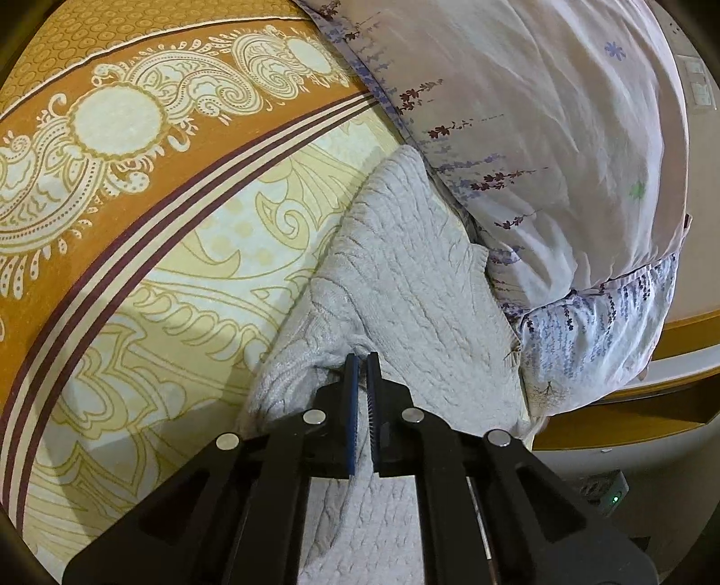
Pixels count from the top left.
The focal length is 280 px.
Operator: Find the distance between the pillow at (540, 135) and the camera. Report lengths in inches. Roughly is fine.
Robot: ~6 inches.
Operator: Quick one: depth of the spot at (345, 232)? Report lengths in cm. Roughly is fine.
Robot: ~13 centimeters.
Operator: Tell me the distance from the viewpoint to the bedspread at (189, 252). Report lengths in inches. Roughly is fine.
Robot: ~3 inches.
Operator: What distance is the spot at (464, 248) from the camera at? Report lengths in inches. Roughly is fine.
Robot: ~9 inches.
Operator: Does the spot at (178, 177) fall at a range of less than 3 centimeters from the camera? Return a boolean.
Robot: False
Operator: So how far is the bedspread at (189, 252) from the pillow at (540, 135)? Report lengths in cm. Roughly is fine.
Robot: ~23 centimeters.
